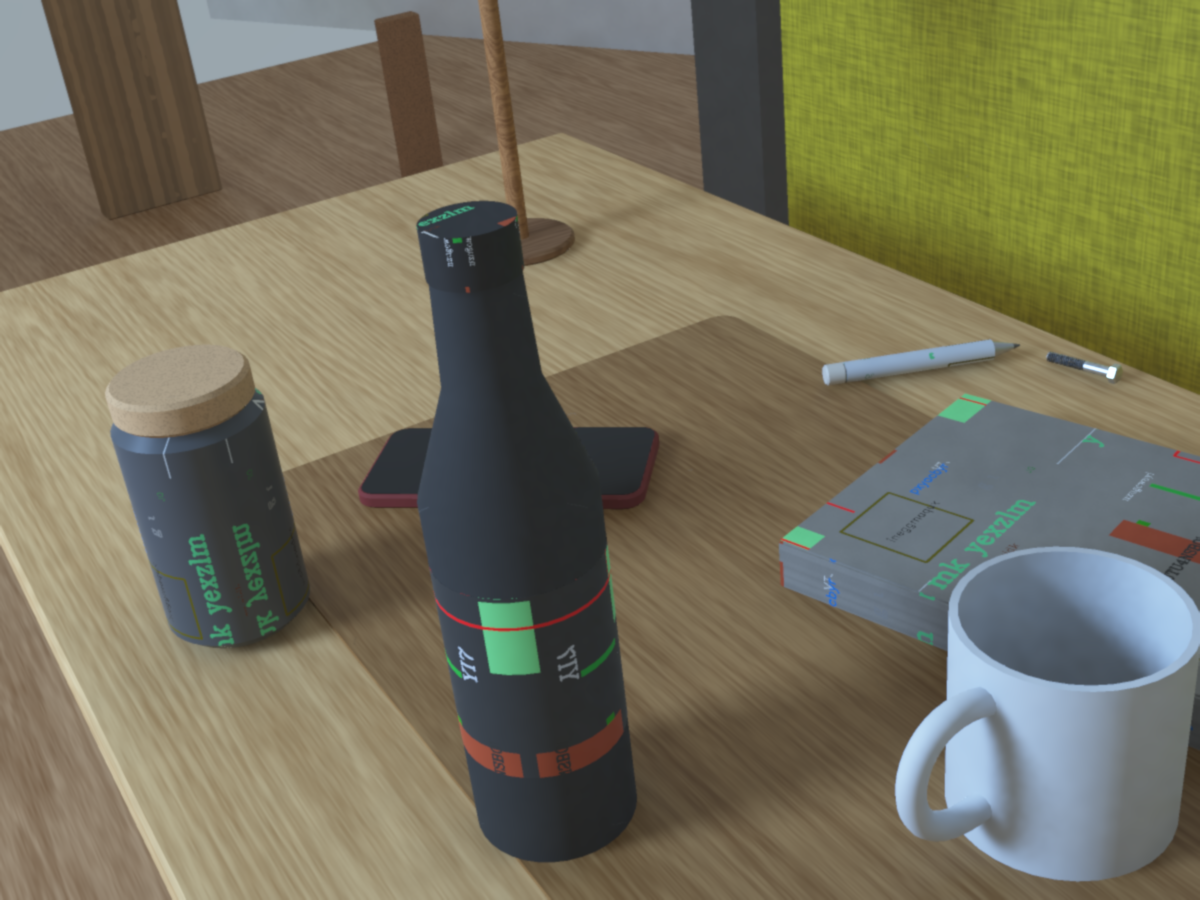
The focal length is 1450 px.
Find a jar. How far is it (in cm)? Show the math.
Pixel: (208, 494)
Edge pixels: (170, 349), (244, 645)
Apparent span = √((244 - 170)² + (645 - 349)²) = 305 px
Physical span ≈ 13.4 cm
Depth = focal length × physical span / apparent span = 1450 × 13.4 / 305 = 63.7 cm
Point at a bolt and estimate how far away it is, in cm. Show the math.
Pixel: (1087, 366)
Edge pixels: (1047, 356), (1121, 375)
Apparent span = √((1121 - 1047)² + (375 - 356)²) = 76 px
Physical span ≈ 4.2 cm
Depth = focal length × physical span / apparent span = 1450 × 4.2 / 76 = 80.1 cm
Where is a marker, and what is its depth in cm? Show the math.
Pixel: (914, 361)
Edge pixels: (823, 375), (1019, 345)
Apparent span = √((1019 - 823)² + (375 - 345)²) = 198 px
Physical span ≈ 11.3 cm
Depth = focal length × physical span / apparent span = 1450 × 11.3 / 198 = 82.8 cm
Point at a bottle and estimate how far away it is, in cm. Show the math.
Pixel: (519, 559)
Edge pixels: (425, 542), (603, 520)
Apparent span = √((603 - 425)² + (542 - 520)²) = 179 px
Physical span ≈ 5.8 cm
Depth = focal length × physical span / apparent span = 1450 × 5.8 / 179 = 47.0 cm
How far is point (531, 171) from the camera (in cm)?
118.6
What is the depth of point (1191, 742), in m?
0.53
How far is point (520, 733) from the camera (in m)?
0.49
